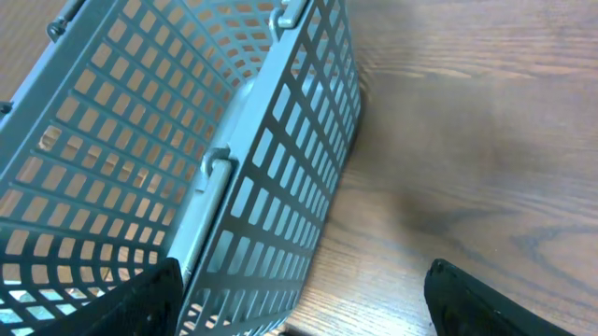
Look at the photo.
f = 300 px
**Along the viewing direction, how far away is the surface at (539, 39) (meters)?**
around 0.40 m

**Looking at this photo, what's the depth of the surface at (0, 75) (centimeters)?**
around 53 cm

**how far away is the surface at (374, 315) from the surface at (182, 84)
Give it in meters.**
around 0.40 m

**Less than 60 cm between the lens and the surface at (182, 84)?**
yes

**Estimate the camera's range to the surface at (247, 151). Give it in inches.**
around 6 in

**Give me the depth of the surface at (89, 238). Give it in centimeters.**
around 35 cm

